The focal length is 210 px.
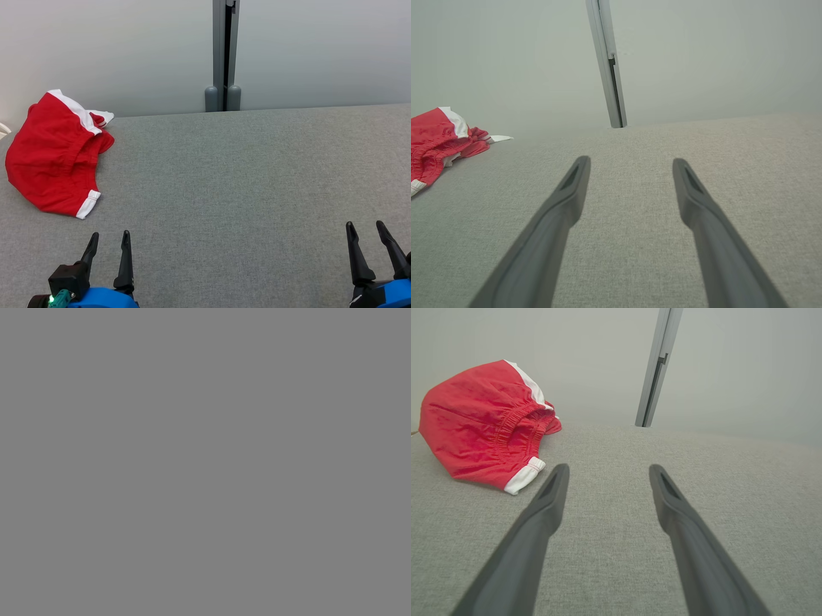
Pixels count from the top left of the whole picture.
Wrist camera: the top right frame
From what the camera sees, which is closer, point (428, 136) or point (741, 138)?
point (741, 138)

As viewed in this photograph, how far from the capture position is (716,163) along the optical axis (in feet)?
0.99

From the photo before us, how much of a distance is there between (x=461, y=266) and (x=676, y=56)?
69.2 cm

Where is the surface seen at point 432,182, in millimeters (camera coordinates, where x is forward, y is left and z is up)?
(416, 350, -55)

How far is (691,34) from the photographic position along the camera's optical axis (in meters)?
0.60

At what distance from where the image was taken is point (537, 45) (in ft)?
2.31

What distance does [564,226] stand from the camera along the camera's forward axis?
77 mm

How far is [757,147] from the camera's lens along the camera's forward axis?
0.32m

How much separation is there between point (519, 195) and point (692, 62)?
61.0cm

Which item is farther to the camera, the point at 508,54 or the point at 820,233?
the point at 508,54

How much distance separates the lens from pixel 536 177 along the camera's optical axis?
14.09 inches

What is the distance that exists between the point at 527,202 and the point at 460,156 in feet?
0.98

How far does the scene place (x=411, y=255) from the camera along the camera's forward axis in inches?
10.56

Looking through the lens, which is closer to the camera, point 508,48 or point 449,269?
point 449,269

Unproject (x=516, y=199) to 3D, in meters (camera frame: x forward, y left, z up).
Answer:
(0.315, 0.145, -0.067)

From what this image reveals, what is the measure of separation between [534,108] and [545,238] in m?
0.84

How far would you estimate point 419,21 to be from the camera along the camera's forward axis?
28.64 inches
